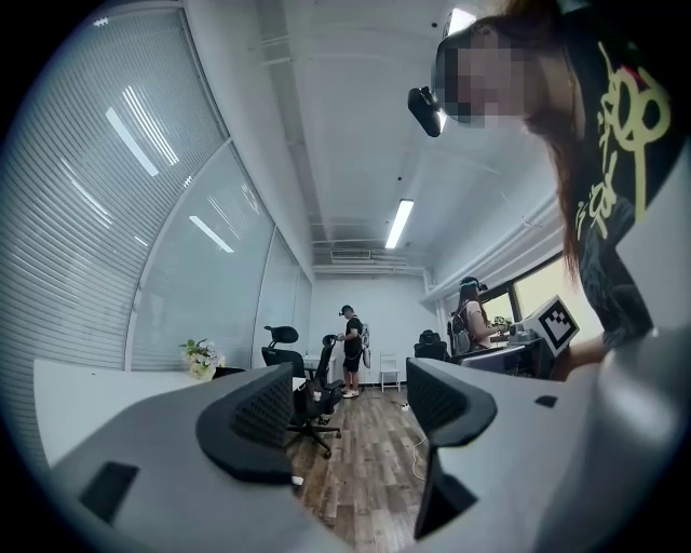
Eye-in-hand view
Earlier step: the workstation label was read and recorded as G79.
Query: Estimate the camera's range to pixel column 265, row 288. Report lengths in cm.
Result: About 165 cm
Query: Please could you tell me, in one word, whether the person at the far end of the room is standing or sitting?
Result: Standing
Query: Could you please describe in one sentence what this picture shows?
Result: A wide fisheye view of a white-walled room with a wood-look floor, office chairs, a vase of flowers and a few people wearing head-mounted devices, with gripper jaws in the foreground.
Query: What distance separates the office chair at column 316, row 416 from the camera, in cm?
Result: About 112 cm
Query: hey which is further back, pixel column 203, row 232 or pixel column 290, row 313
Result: Pixel column 290, row 313
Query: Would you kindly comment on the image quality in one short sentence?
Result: The picture has strong fisheye distortion with dark corners.
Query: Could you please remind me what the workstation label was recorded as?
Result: It was G79.
